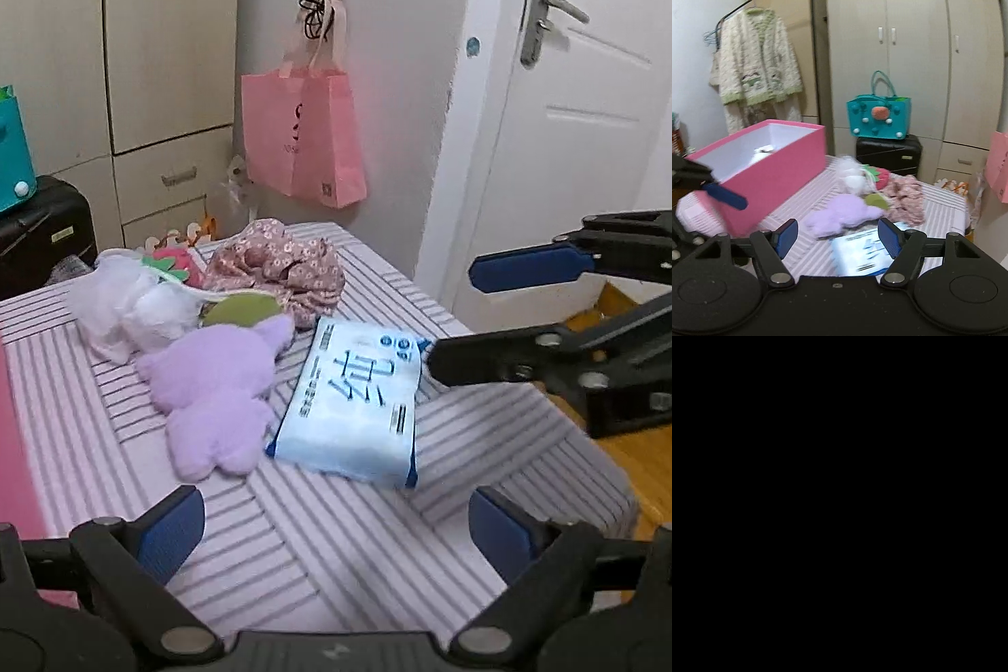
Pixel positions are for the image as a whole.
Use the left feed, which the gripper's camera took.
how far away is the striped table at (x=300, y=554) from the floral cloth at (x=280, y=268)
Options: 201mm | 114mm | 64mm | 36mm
201mm

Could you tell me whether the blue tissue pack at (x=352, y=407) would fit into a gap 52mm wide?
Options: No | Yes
No

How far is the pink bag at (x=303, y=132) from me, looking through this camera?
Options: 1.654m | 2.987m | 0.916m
0.916m

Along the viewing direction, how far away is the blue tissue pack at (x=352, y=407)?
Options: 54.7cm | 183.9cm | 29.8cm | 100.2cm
29.8cm

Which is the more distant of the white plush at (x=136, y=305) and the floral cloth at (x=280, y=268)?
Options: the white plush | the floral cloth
the floral cloth

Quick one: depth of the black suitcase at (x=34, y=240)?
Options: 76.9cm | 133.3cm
76.9cm

